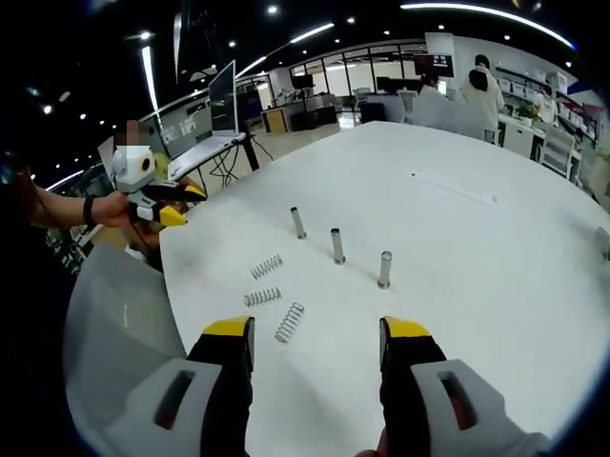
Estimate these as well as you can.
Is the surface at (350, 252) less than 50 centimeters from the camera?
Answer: yes
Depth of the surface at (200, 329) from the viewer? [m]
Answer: Around 0.237 meters.
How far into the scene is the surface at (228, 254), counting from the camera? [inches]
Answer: I'd estimate 13.9 inches.
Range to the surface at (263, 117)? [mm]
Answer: Estimated at 4731 millimeters.
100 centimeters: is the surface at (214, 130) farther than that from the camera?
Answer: no
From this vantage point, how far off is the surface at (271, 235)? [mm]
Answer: Somewhere near 370 millimeters.
